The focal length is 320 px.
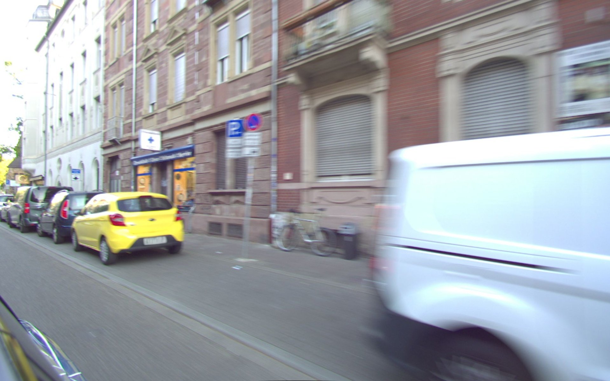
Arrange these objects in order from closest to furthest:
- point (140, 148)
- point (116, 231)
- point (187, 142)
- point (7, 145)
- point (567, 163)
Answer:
point (567, 163)
point (116, 231)
point (187, 142)
point (140, 148)
point (7, 145)

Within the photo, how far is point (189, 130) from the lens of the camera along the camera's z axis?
12.0m

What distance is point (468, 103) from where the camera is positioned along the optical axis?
586 cm

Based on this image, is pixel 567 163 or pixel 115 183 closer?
pixel 567 163

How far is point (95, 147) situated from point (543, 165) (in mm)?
22577

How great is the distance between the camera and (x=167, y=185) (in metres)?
13.2

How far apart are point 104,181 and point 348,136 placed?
1595cm

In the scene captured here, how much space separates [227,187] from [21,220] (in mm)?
9359

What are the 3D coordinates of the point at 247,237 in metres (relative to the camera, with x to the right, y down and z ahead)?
(-1.53, 1.37, 9.25)

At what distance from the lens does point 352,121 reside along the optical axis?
24.6ft

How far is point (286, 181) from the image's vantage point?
8.60m

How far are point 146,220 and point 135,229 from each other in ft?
0.91

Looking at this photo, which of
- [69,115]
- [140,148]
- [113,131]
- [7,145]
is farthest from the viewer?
[7,145]

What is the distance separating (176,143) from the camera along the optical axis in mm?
12689

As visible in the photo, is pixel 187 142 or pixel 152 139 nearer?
pixel 187 142

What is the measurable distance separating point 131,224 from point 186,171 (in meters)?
5.85

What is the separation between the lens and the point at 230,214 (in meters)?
9.99

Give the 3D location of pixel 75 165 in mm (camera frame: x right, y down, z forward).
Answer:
(-15875, -1603, 22335)

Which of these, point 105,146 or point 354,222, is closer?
point 354,222

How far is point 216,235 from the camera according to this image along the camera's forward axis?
10276 millimetres

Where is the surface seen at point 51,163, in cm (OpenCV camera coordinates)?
(-2131, -213, 2712)

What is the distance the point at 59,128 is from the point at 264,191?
2574 centimetres

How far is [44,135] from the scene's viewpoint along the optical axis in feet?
98.9
